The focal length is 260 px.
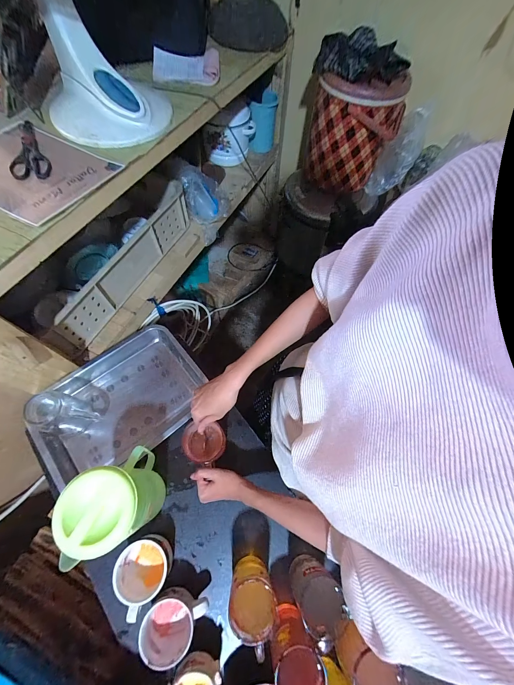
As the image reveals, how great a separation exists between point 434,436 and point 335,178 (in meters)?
1.108

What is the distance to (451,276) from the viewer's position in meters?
0.210

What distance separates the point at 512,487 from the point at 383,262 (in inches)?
8.28

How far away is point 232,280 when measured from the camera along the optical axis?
4.696 ft

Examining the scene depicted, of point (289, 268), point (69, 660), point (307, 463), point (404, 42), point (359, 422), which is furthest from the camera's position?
point (289, 268)

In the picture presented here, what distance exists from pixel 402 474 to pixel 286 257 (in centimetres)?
150.6

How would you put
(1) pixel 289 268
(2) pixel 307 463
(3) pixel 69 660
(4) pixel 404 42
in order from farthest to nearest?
1. (1) pixel 289 268
2. (4) pixel 404 42
3. (3) pixel 69 660
4. (2) pixel 307 463

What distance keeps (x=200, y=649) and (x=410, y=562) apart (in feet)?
1.533

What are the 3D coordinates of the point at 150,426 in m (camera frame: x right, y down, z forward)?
(-0.242, 0.190, 0.601)

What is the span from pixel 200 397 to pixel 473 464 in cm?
35.5

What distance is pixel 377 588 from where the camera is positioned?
251 mm

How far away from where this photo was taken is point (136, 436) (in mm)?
591

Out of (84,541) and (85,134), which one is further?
(85,134)

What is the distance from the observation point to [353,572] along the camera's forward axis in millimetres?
286

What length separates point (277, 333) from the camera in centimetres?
45.2

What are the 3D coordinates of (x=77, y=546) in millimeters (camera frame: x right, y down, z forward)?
(-236, 268, 347)

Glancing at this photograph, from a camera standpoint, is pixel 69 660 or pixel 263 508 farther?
pixel 69 660

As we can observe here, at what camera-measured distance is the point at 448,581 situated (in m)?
0.182

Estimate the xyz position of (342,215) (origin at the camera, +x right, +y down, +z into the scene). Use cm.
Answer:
(33.8, -49.8, 104.0)

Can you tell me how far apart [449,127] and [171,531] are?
1.632 meters

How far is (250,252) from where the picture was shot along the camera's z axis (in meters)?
1.534

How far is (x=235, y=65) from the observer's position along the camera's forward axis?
2.605ft

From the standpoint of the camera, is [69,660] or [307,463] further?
[69,660]
